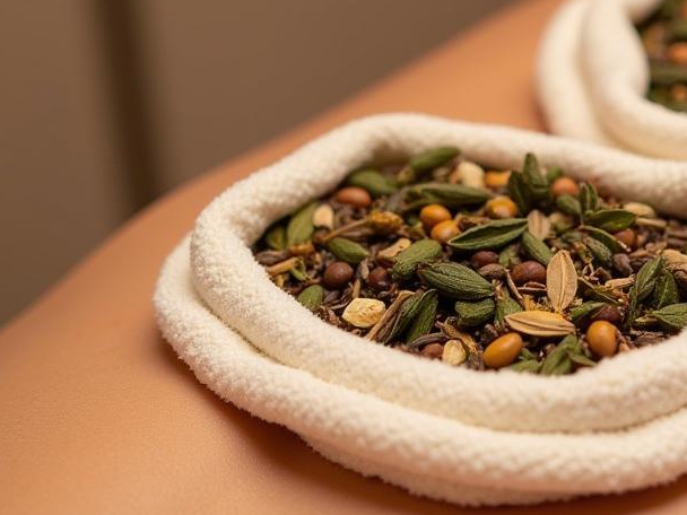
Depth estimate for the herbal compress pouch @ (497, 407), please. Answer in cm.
Around 33.8 cm.
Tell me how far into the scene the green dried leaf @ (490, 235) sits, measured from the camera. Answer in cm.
Around 38.2 cm.
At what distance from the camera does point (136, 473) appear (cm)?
Around 35.3 cm.
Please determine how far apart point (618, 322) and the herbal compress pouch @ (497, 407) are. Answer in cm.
Around 3.7 cm.
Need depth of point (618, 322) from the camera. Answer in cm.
Around 36.2 cm.
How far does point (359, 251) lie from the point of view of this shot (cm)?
Around 38.2 cm.
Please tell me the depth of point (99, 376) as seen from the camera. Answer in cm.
Around 37.6 cm.
